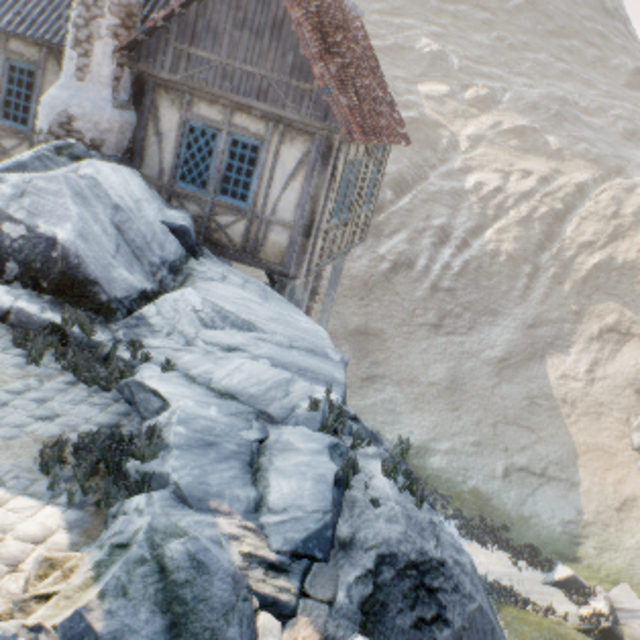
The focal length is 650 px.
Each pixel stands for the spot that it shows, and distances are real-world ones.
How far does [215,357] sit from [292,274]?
5.31 m

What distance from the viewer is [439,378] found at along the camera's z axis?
32.5 m

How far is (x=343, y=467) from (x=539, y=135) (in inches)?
2255

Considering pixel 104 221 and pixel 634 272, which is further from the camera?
pixel 634 272

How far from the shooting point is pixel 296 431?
23.6 ft

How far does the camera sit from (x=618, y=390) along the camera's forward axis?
3203 centimetres

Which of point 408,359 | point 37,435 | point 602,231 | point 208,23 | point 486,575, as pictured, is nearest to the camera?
point 37,435

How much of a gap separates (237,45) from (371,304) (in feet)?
80.8

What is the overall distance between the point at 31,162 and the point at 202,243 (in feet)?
12.0

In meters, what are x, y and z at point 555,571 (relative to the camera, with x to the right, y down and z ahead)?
(8.22, 8.72, 21.67)

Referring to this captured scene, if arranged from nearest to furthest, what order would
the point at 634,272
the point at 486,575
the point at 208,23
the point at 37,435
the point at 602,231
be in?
the point at 37,435 → the point at 208,23 → the point at 486,575 → the point at 634,272 → the point at 602,231

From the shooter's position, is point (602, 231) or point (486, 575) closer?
point (486, 575)

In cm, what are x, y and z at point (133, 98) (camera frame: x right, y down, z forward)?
(-348, -433, 1351)

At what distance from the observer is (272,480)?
6.31m

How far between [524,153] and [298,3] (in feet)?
153

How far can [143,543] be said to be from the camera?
15.5 ft

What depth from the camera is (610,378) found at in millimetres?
32861

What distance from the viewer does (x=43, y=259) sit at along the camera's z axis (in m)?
9.35

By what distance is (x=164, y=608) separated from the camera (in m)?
4.42

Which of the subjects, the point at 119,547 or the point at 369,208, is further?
the point at 369,208

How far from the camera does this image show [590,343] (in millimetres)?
35291

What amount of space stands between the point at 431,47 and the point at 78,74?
210ft

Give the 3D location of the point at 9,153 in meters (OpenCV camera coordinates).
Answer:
(-6.40, -3.57, 15.26)
